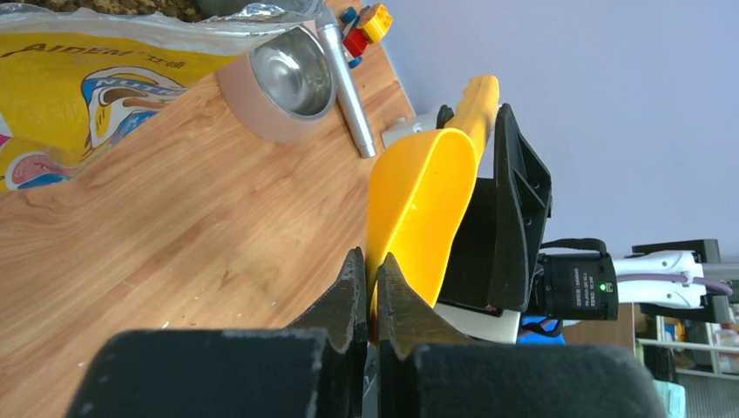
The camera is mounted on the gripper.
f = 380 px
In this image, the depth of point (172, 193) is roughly 0.392 meters.
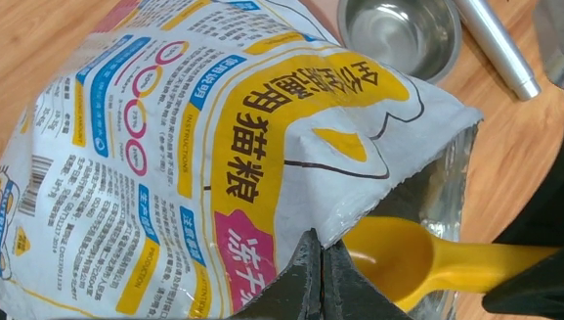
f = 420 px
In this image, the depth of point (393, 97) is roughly 0.198 meters.
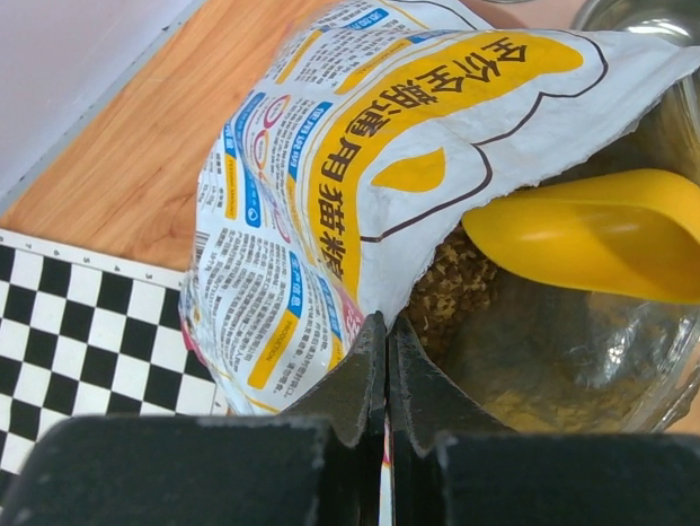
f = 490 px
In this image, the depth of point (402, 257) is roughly 0.141 meters.
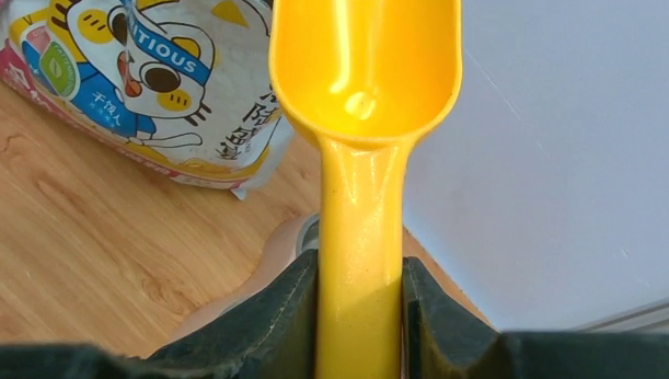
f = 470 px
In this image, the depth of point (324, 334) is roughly 0.115 meters.
